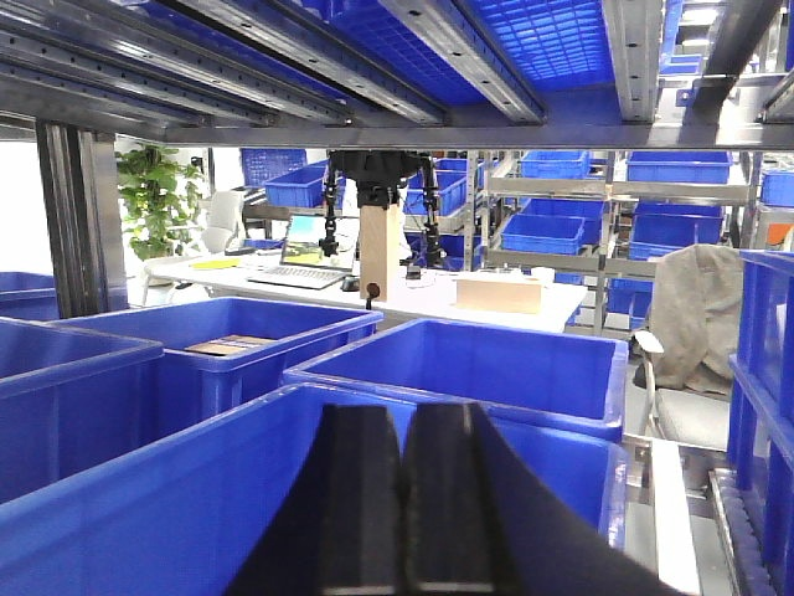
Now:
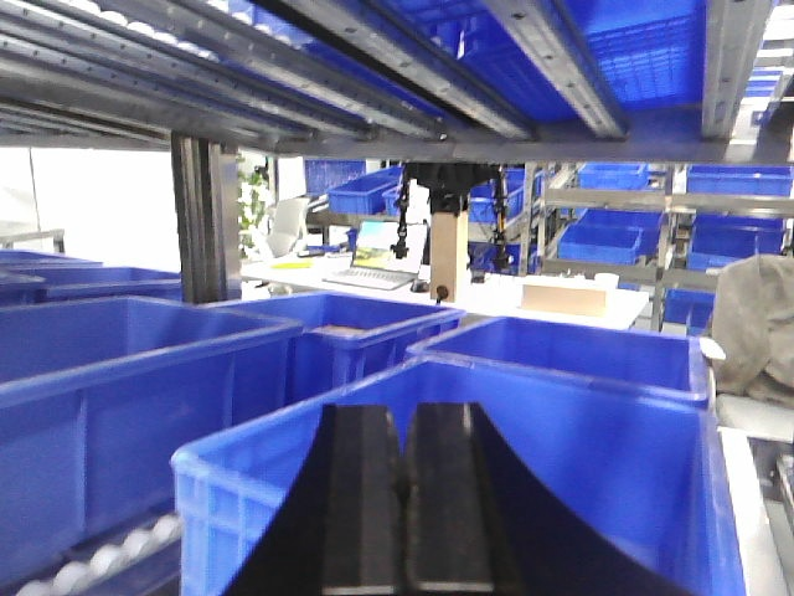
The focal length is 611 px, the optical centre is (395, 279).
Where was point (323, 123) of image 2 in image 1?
[208, 106]
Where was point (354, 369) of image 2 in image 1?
[229, 395]
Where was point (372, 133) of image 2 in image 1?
[270, 118]
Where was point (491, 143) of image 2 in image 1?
[401, 128]
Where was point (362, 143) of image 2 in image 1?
[260, 128]
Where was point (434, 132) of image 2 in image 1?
[335, 116]
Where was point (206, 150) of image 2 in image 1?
[76, 139]
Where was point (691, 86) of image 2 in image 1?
[607, 61]
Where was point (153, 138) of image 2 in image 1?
[20, 126]
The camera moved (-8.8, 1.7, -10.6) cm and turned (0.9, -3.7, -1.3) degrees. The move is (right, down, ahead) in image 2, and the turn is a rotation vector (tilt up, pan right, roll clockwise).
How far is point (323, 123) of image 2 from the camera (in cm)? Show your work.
Match in image 1: (208, 106)
Lens distortion: small
Corrected for the turn = (208, 106) rotated by (-0.9, 3.7, 1.3) degrees = (255, 116)
Shift in x = 255 - 323 = -68 px
Pixels from centre = 255 - 395 = -140 px
Depth = (focal length · move right - pixels from centre · move ahead) / shift = (611 · (-8.8) - (-140) · (-10.6)) / (-68) = (-5376.8 - 1484) / (-68) = -6860.8 / (-68) = 100.9 cm
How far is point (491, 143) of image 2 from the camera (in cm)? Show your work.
Match in image 1: (401, 128)
Lens distortion: small
Corrected for the turn = (401, 128) rotated by (-0.9, 3.7, 1.3) degrees = (444, 138)
Shift in x = 444 - 491 = -47 px
Pixels from centre = 444 - 395 = 49 px
Depth = (focal length · move right - pixels from centre · move ahead) / shift = (611 · (-8.8) - 49 · (-10.6)) / (-47) = (-5376.8 - (-519.4)) / (-47) = -4857.4 / (-47) = 103.3 cm
